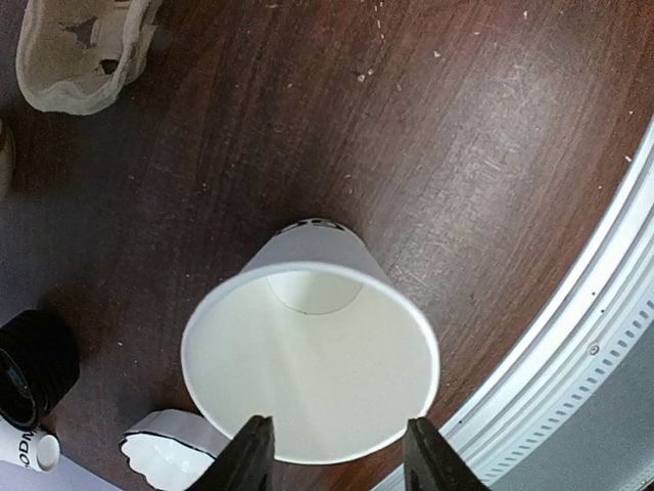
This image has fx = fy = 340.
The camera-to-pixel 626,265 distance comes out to 200 mm.
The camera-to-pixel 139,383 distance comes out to 273 mm.
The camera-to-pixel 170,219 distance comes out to 208 mm.
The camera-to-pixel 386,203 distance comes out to 197 mm.
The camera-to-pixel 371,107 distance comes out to 176 mm.
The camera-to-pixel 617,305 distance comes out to 212 mm.
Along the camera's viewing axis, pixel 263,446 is 84 mm out.
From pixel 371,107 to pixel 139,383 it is 303 mm.
